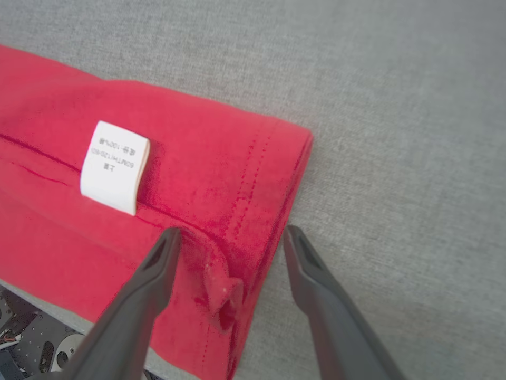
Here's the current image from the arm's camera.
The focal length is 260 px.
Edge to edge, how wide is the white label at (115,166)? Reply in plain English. A grasp on the white label at (115,166) requires a jaw opening of about 2.4 centimetres.
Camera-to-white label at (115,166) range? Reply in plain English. Relative to the camera, the white label at (115,166) sits at a depth of 10.0 centimetres.
